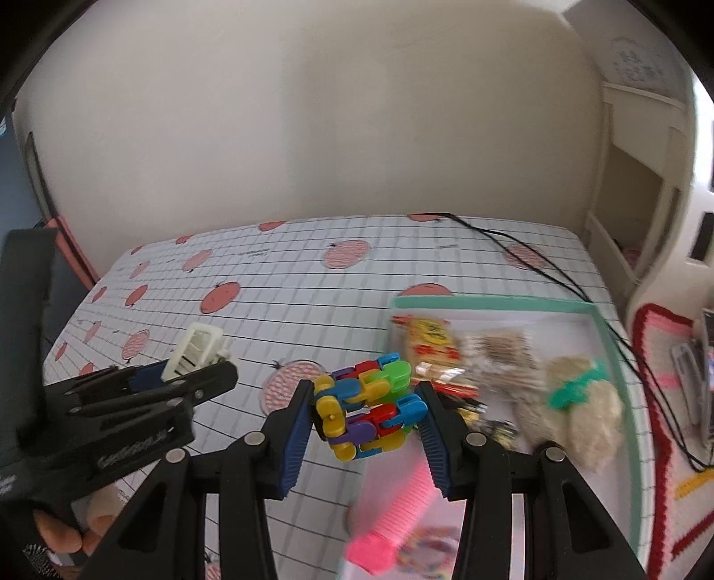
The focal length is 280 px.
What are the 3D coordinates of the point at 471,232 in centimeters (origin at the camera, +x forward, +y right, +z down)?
(38.1, 16.7, -12.5)

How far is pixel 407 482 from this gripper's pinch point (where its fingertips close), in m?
0.08

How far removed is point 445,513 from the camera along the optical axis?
0.505 feet

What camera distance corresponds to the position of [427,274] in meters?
0.33

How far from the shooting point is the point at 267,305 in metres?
0.34

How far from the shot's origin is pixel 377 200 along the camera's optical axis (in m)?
0.52

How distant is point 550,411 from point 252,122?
647mm

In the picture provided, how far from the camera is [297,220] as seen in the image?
49.4 cm

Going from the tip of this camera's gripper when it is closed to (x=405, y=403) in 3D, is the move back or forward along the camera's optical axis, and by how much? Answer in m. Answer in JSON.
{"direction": "back", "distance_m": 0.030}

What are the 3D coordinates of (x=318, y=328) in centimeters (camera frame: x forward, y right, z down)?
(30.1, -4.7, 1.5)

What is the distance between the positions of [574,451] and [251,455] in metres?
0.21

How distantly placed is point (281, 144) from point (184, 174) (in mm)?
310

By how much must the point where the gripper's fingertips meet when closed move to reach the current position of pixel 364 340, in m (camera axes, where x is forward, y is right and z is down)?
(0.151, 0.002, -0.011)

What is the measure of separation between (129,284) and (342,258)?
22.17 inches

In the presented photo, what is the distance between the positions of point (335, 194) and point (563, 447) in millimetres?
553

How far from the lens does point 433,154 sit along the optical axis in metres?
0.42

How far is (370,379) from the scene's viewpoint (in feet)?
0.35

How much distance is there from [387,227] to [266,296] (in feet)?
0.71

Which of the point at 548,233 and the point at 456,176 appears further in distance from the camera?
the point at 456,176

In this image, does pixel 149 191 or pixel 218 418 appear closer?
pixel 218 418

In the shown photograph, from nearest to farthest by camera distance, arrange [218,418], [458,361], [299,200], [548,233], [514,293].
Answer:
[458,361], [218,418], [514,293], [548,233], [299,200]

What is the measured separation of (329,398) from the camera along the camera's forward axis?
99mm

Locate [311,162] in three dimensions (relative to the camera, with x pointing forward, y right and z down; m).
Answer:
(0.480, -0.101, -0.304)

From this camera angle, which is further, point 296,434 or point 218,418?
point 218,418

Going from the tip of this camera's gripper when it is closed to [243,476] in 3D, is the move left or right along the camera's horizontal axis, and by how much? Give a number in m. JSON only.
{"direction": "left", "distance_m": 0.033}

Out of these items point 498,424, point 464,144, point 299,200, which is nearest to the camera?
point 498,424

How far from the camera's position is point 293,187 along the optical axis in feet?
1.73
